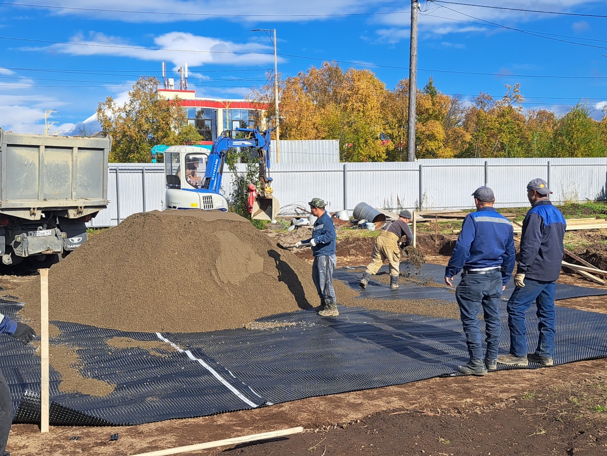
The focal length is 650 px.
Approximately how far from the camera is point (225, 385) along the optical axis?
5.77 m

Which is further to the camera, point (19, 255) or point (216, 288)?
point (19, 255)

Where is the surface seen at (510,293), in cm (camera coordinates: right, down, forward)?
(322, 102, 1042)

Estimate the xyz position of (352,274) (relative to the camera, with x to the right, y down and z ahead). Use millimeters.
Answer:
(924, 885, 12529)

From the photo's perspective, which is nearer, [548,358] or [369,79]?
[548,358]

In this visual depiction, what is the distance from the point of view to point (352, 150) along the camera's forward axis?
3755 cm

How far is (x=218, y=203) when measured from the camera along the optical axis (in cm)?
1757

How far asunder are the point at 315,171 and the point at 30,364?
18387 mm

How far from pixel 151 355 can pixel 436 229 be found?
39.4 ft

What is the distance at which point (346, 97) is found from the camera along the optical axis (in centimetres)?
4312

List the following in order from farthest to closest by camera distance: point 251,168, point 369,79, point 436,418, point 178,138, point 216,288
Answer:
point 369,79
point 178,138
point 251,168
point 216,288
point 436,418

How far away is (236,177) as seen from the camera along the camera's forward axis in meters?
20.7

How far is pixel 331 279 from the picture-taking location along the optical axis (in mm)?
8721

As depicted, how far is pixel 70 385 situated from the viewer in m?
5.60

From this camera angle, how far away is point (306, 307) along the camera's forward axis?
932 cm

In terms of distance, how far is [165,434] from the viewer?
4.74 meters

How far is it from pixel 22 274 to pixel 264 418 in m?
8.95

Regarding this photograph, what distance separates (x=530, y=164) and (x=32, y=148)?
21612 millimetres

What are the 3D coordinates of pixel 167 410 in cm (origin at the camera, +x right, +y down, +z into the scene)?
(-109, 146, 512)

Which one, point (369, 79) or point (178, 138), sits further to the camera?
point (369, 79)

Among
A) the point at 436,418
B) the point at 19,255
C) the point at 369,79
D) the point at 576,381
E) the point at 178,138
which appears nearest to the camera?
the point at 436,418

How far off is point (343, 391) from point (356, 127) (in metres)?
32.4

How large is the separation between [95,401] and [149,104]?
27368 millimetres
